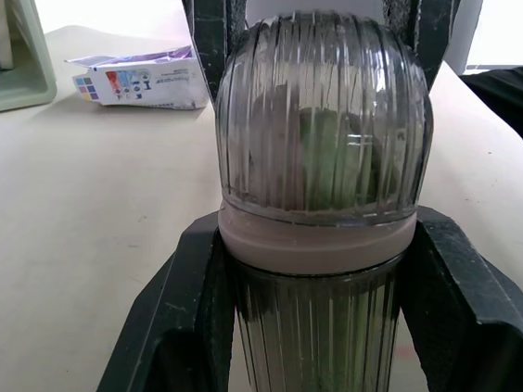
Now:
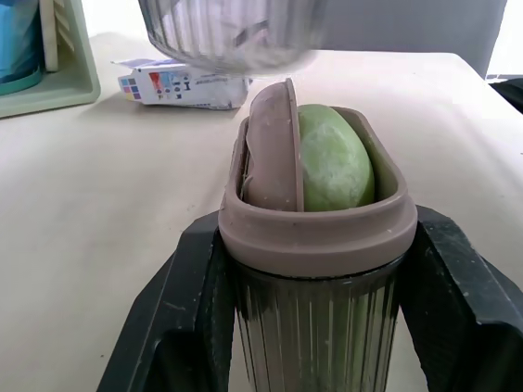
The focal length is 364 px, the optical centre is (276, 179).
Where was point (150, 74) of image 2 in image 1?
[107, 73]
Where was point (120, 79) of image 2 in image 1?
[74, 78]
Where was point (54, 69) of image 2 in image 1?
[8, 66]
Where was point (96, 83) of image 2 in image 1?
[52, 83]
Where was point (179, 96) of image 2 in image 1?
[139, 96]
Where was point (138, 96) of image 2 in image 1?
[96, 97]
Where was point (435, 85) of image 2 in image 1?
hidden
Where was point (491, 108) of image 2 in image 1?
[462, 106]
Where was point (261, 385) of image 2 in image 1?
on the gripper
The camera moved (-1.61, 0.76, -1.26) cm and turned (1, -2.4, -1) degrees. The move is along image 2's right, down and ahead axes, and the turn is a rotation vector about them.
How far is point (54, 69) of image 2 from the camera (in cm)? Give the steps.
Match in image 1: (8, 66)
Lens distortion: too large to triangulate
Depth ≈ 45.2 cm
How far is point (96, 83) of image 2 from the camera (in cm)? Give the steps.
Match in image 1: (52, 83)
Lens distortion: small
Without the rotation = (52, 83) rotated by (-1, 2.4, 1) degrees = (75, 88)
Disparity in x = 75 - 96 = -21 px
Pixels from centre = 75 - 276 = -201 px
Depth = (focal length * move right - pixels from centre * move ahead) / disparity = (364 * (-1.61) - (-201) * (-1.26)) / (-21) = (-586.04 - 253.26) / (-21) = -839.3 / (-21) = 40.0 cm
